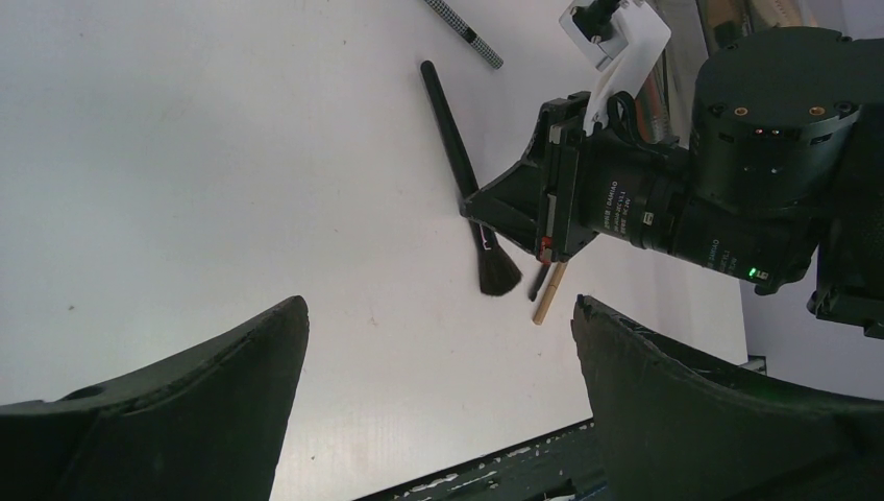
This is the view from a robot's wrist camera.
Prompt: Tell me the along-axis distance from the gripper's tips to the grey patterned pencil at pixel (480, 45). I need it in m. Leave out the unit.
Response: 0.300

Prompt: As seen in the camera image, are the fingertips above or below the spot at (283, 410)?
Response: above

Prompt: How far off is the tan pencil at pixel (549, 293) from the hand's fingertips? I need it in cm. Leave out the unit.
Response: 28.0

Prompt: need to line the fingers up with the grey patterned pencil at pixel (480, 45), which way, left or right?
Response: right

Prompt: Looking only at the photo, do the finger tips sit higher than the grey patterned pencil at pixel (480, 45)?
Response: no

